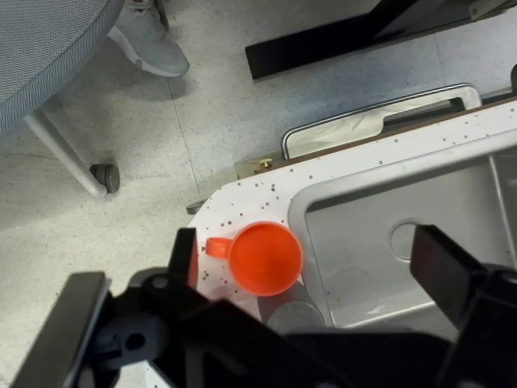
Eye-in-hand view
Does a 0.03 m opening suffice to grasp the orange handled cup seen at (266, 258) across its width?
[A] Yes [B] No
B
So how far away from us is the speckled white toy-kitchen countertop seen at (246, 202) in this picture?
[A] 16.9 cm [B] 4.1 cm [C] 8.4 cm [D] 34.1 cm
D
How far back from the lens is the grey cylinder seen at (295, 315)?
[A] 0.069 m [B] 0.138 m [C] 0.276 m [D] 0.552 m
C
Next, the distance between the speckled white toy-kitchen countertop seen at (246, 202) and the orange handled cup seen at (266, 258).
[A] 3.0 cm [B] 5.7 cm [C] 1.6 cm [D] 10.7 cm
B
